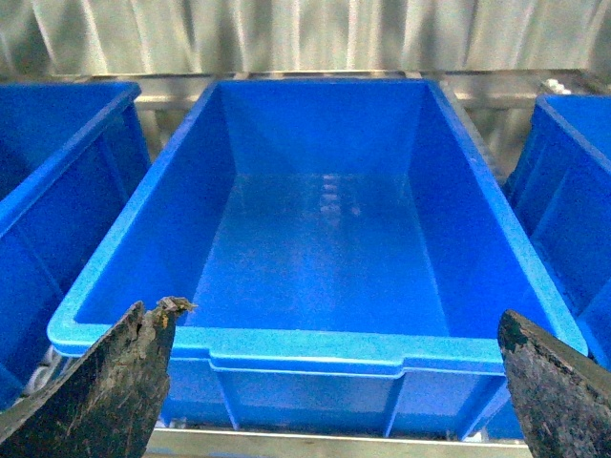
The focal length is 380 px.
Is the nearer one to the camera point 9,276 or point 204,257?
point 9,276

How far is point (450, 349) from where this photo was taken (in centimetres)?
23.8

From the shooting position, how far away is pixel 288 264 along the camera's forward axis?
0.541 m

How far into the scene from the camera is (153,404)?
0.088m

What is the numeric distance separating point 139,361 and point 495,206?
34.0cm

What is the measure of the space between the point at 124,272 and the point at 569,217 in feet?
1.665

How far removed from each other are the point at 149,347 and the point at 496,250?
1.037 ft

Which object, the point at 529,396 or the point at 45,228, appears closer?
the point at 529,396

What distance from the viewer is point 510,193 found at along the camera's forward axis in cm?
62.6

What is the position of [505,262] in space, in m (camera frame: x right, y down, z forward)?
(0.165, 0.024, 0.312)

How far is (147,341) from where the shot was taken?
86mm

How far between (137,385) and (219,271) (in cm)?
45.9

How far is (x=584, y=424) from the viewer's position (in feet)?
0.234

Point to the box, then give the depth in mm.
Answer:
(315, 344), 240 mm

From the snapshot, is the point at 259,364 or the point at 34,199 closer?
the point at 259,364

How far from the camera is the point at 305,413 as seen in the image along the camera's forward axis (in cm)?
33.0

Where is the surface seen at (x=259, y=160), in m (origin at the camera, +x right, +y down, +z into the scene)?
(-0.086, -0.135, 0.702)

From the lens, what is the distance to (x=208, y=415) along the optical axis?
34.3 cm
